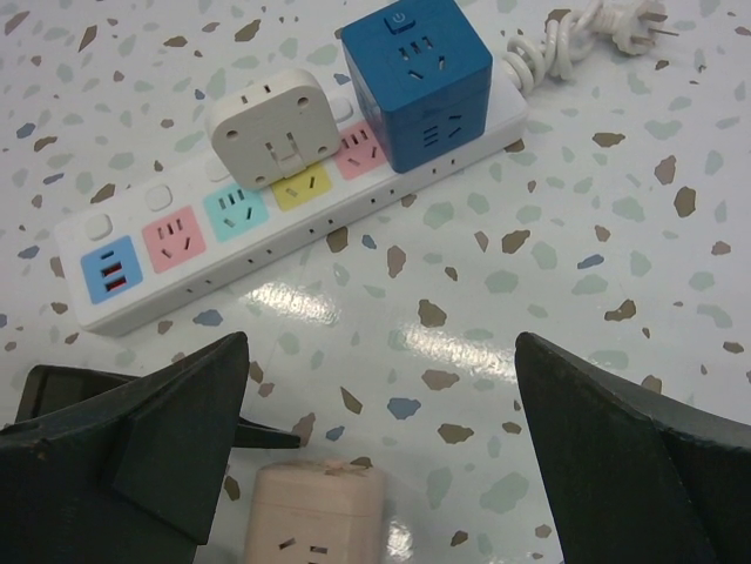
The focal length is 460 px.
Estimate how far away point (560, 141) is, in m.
0.297
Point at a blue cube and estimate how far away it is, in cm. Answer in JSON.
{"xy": [417, 78], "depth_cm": 21.8}
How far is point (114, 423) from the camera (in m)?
0.079
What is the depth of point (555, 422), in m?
0.114
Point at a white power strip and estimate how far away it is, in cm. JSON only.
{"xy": [175, 295], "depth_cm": 27.8}
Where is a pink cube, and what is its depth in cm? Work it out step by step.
Location: (318, 516)
Edge pixels: (250, 512), (384, 512)
Size in the image = 384 - 250 = 134 px
Real size ≈ 6.1 cm
Distance from the camera = focal length * real size / size in the image = 460 * 6.1 / 134 = 20.9 cm
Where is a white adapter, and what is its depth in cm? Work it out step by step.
Location: (272, 128)
Edge pixels: (218, 157), (328, 101)
Size in the image = sqrt((328 - 218)^2 + (157 - 101)^2) = 123 px
Real size ≈ 6.4 cm
Distance from the camera = focal length * real size / size in the image = 460 * 6.4 / 123 = 23.9 cm
